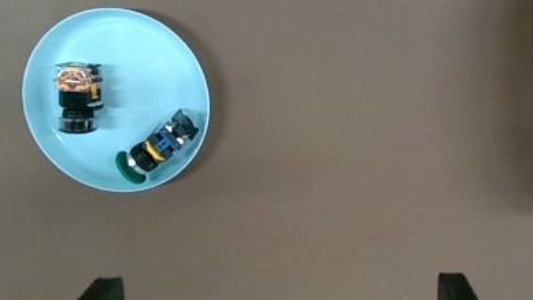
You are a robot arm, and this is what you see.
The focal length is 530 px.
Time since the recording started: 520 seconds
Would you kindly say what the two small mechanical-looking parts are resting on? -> They are both resting on a round plate.
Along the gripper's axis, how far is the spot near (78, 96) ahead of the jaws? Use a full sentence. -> Along the gripper's pointing direction, the spot near (78, 96) lies ahead of the fingertips by 34.1 centimetres.
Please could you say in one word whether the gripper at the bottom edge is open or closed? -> Open
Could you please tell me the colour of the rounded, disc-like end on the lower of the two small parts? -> The disc-like end is dark green.
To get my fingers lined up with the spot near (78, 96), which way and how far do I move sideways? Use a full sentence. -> The arm's lateral step to align the jaws with the spot near (78, 96) is 21.8 centimetres to the left.
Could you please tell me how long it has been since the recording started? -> 520 seconds
